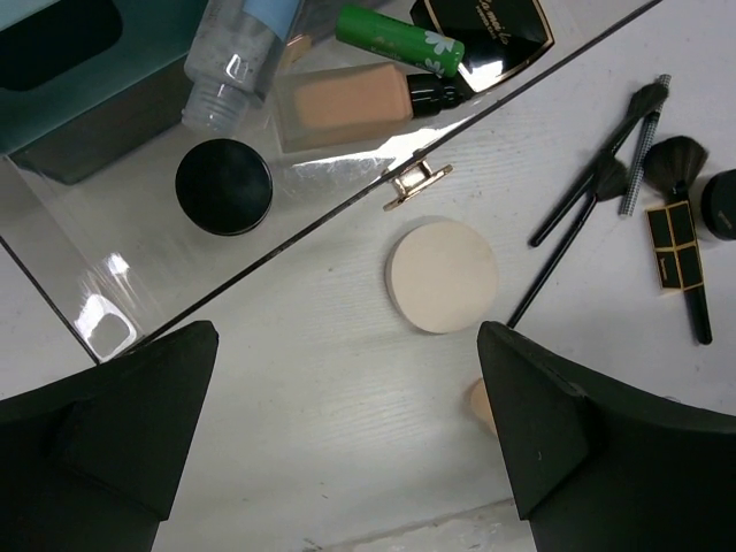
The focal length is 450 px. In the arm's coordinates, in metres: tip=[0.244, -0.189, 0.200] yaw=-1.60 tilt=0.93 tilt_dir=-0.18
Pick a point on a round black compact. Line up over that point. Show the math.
Round black compact: at (223, 177)
Where the gripper would land: (311, 309)
Offset right in the picture ≈ -0.050 m
Offset up in the picture ≈ 0.068 m
Picture right, in the arm's axes = (cos(yaw), sin(yaw)) = (cos(-1.60), sin(-1.60)) = (-0.029, -1.000)
Picture up, in the arm's axes = (-sin(yaw), cos(yaw)) = (1.000, -0.029)
Move = offset right × picture right + offset up × picture up = -0.050 × (-0.029, -1.000) + 0.068 × (1.000, -0.029) = (0.069, 0.048) m
Target = tip + move = (0.244, -0.189) + (0.069, 0.048) = (0.313, -0.141) m
Length of the move = √(0.069² + 0.048²) = 0.084 m
Already lined up (within 0.02 m)? 0.084 ≥ 0.02, so no
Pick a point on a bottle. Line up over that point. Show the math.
Bottle: at (238, 45)
Where the gripper would land: (311, 309)
Offset right in the picture ≈ -0.043 m
Offset up in the picture ≈ 0.127 m
Picture right, in the arm's axes = (cos(yaw), sin(yaw)) = (cos(-1.60), sin(-1.60)) = (-0.029, -1.000)
Picture up, in the arm's axes = (-sin(yaw), cos(yaw)) = (1.000, -0.029)
Move = offset right × picture right + offset up × picture up = -0.043 × (-0.029, -1.000) + 0.127 × (1.000, -0.029) = (0.128, 0.039) m
Target = tip + move = (0.244, -0.189) + (0.128, 0.039) = (0.372, -0.150) m
Length of the move = √(0.128² + 0.039²) = 0.134 m
Already lined up (within 0.02 m)? 0.134 ≥ 0.02, so no
